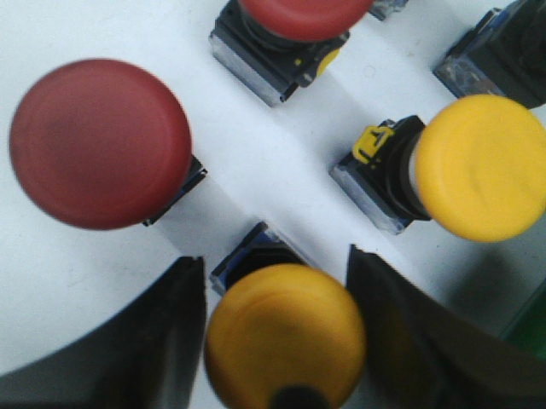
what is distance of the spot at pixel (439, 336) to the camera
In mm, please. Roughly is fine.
Roughly 78mm.
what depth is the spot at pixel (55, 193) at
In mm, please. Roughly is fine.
Roughly 90mm.
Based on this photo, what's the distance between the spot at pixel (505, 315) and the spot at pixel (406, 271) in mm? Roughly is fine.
Roughly 51mm.
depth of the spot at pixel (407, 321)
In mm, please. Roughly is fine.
Roughly 84mm.
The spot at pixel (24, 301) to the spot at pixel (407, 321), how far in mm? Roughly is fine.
Roughly 142mm.
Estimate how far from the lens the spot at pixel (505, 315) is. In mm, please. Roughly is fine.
Roughly 189mm.
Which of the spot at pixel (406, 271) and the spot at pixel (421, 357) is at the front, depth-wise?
The spot at pixel (421, 357).
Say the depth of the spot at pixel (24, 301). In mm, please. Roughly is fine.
Roughly 158mm.
